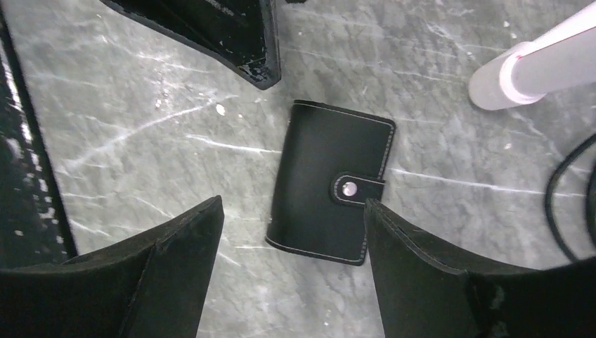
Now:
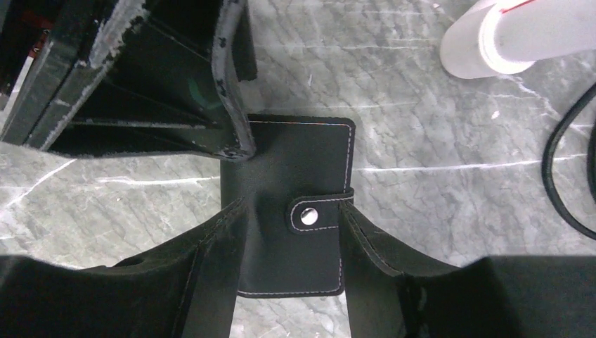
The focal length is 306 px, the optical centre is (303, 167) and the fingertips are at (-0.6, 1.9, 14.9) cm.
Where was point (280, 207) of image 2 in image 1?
[327, 177]
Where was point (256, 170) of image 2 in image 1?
[315, 144]
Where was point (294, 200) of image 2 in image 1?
[339, 173]
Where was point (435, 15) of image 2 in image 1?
[468, 60]
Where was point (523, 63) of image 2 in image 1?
[533, 96]
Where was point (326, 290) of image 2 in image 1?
[349, 259]
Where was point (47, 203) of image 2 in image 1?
[142, 145]
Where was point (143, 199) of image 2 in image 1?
[214, 157]
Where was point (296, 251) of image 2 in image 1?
[332, 218]
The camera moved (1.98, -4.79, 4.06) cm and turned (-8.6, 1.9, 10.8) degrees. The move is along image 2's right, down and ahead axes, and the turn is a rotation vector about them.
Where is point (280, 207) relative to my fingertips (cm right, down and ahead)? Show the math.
Same point in image 1: (327, 177)
Lens distortion: small
With the camera's turn undone = (327, 177) rotated by (8.6, -1.9, -10.8) degrees = (314, 127)
Shift in y = 127 - 207 = -80 px
Pixels from centre = 127 - 167 = -40 px
Depth = (focal length * move down - pixels from centre * move ahead) / shift = (306 * (-4.79) - (-40) * 4.06) / (-80) = (-1465.74 - (-162.4)) / (-80) = -1303.34 / (-80) = 16.3 cm
Right of the camera = (x - centre x) * depth / focal length = (280 - 303) * 16.3 / 306 = -1.2 cm
Down from the camera = (y - centre y) * depth / focal length = (207 - 167) * 16.3 / 306 = 2.1 cm
From the fingertips = (right, down, depth) - fingertips = (-1.2, 2.1, 16.3) - (-0.6, 1.9, 14.9) = (-0.6, 0.2, 1.4) cm
Would the fingertips close on that exact spot? maybe
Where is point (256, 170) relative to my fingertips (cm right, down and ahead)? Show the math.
Same point in image 1: (315, 144)
Lens distortion: small
With the camera's turn undone = (315, 144) rotated by (8.6, -1.9, -10.8) degrees = (296, 96)
Shift in y = 96 - 170 = -74 px
Pixels from centre = 96 - 167 = -71 px
Depth = (focal length * move down - pixels from centre * move ahead) / shift = (306 * (-4.79) - (-71) * 4.06) / (-74) = (-1465.74 - (-288.26)) / (-74) = -1177.48 / (-74) = 15.9 cm
Right of the camera = (x - centre x) * depth / focal length = (256 - 303) * 15.9 / 306 = -2.4 cm
Down from the camera = (y - centre y) * depth / focal length = (170 - 167) * 15.9 / 306 = 0.2 cm
From the fingertips = (right, down, depth) - fingertips = (-2.4, 0.2, 15.9) - (-0.6, 1.9, 14.9) = (-1.8, -1.7, 1.0) cm
Would the fingertips close on that exact spot? no
